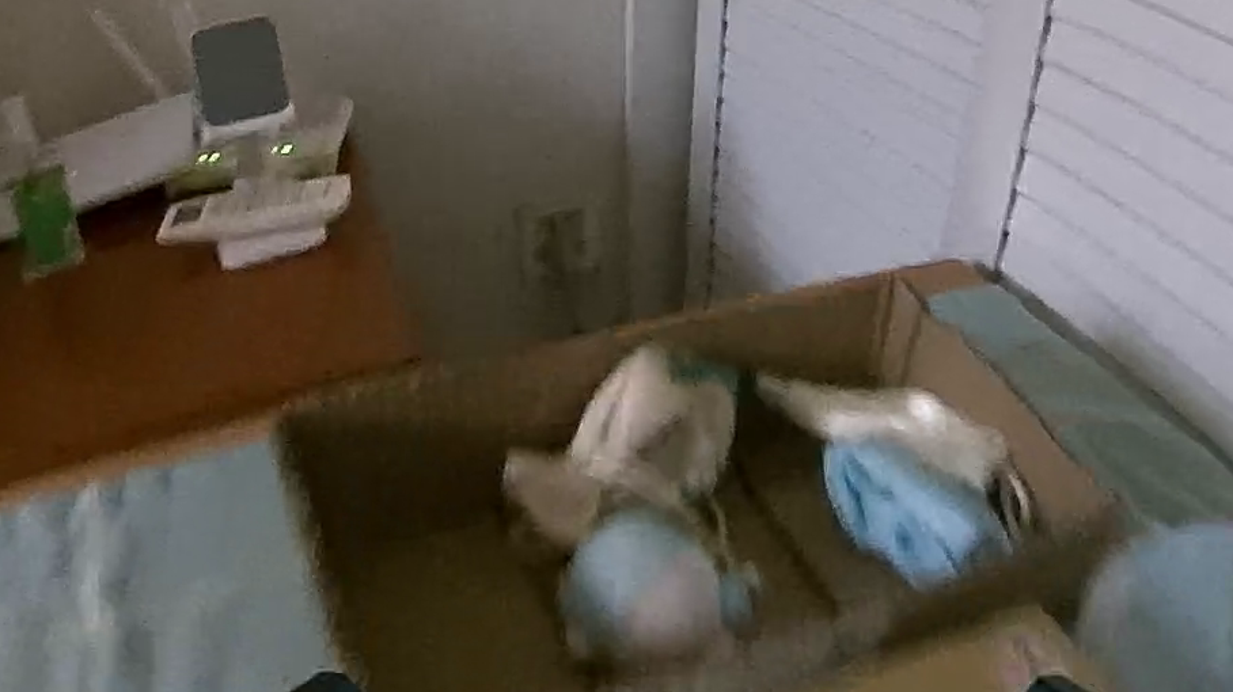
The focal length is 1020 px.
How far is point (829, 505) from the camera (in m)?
0.363
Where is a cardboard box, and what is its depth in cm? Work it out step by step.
Pixel: (443, 613)
Opposite edges: (335, 640), (1045, 431)
Size in pixels = sqrt((1045 - 335)^2 + (640 - 431)^2) = 740 px
Physical size: about 23.9 cm
Depth = focal length * physical size / size in pixels = 1020 * 23.9 / 740 = 32.9 cm
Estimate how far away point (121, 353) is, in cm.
53.5
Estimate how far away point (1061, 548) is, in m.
0.276
